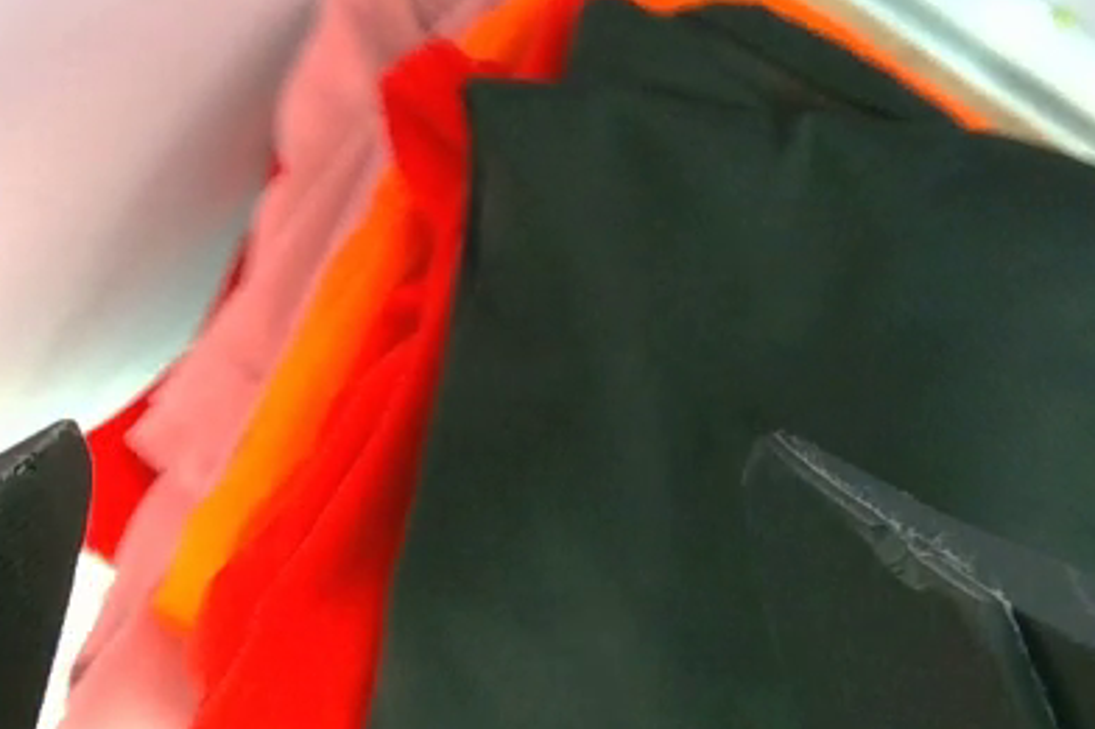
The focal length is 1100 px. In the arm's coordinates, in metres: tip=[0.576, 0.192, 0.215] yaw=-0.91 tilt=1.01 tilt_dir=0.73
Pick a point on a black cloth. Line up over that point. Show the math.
Black cloth: pixel (738, 241)
Going straight down, the gripper lands at: (456, 460)
Offset right in the picture ≈ 0.049 m
Offset up in the picture ≈ 0.038 m
Picture right, in the arm's axes = (cos(yaw), sin(yaw)) = (cos(-0.91), sin(-0.91)) = (0.614, -0.790)
Picture up, in the arm's axes = (-sin(yaw), cos(yaw)) = (0.790, 0.614)
Move = offset right × picture right + offset up × picture up = 0.049 × (0.614, -0.790) + 0.038 × (0.790, 0.614) = (0.060, -0.015) m
Goal = tip + move = (0.576, 0.192) + (0.060, -0.015) = (0.636, 0.177) m
Distance to move = √(0.060² + (-0.015)²) = 0.062 m
Lined up to begin with (within 0.02 m)? 0.062 ≥ 0.02, so no
